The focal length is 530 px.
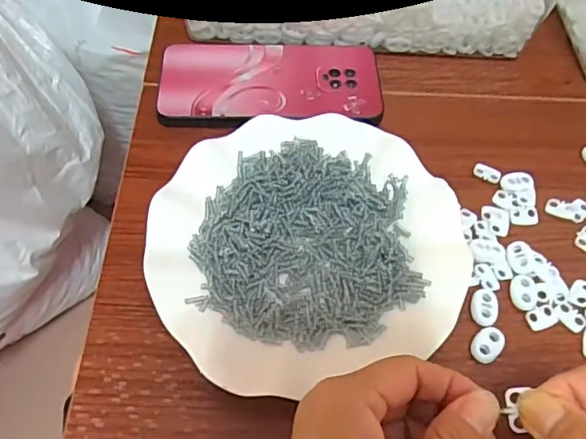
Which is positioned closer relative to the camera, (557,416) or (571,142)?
(557,416)

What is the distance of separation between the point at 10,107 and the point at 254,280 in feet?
1.325

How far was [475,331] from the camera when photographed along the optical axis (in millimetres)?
308

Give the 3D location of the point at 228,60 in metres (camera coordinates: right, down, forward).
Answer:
(-0.050, -0.122, 0.407)

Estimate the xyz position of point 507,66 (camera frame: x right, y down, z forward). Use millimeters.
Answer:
(177, -127, 436)

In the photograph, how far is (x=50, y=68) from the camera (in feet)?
2.047

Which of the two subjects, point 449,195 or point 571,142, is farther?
point 571,142

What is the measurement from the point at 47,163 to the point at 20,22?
16.4 cm

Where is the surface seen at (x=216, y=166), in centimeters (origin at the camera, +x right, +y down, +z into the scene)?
(-5.0, -3.5, 34.6)

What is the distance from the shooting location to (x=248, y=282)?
310mm

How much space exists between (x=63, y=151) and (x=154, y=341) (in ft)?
1.289

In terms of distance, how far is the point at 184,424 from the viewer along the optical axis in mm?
278

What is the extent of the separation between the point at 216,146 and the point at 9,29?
0.401 metres

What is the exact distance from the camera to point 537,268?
0.327 m

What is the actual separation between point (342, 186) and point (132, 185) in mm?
140

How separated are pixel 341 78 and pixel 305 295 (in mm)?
177

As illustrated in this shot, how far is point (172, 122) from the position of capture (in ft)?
1.238

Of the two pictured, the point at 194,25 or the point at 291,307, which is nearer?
the point at 291,307

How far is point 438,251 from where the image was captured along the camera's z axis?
0.319m

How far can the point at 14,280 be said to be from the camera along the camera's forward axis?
628mm

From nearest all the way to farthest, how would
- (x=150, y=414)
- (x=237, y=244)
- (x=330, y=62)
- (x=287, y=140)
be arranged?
(x=150, y=414) → (x=237, y=244) → (x=287, y=140) → (x=330, y=62)

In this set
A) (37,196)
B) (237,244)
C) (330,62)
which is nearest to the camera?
(237,244)

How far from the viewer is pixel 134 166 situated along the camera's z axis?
0.365 metres
